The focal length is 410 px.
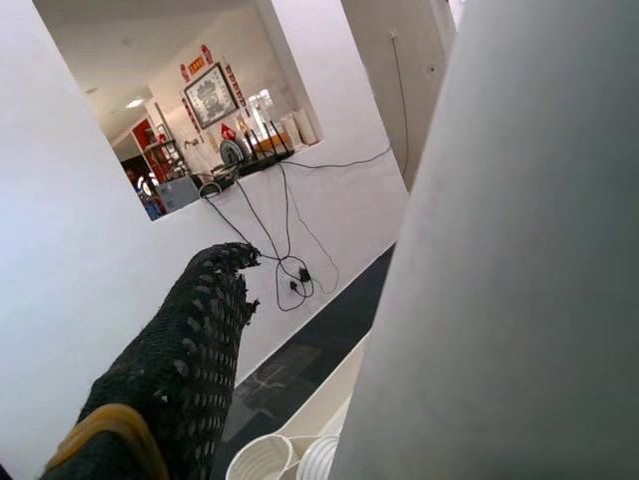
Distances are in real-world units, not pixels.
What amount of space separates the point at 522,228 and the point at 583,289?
0.01 meters

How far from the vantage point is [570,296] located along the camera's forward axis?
65 mm

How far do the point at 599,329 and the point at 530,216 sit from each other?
0.02 m

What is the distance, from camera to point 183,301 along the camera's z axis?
0.239 ft

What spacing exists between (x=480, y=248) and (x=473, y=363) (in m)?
0.02

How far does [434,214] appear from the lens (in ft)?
0.26

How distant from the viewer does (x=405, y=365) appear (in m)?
0.08

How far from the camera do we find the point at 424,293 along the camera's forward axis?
0.08 m

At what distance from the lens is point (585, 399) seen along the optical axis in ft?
0.21

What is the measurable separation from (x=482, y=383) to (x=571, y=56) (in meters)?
0.06

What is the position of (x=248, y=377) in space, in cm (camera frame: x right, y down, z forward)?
(-8.8, 17.3, 49.1)

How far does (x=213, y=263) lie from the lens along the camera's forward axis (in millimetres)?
85

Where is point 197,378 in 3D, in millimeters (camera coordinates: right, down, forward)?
(-20, 23, 64)

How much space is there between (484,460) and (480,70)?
0.07 metres

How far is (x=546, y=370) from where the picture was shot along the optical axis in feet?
0.22

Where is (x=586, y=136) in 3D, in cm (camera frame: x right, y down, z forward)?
(4.3, -1.6, 6.5)

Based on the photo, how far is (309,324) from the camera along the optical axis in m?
0.57

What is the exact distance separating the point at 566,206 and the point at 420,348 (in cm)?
3.6
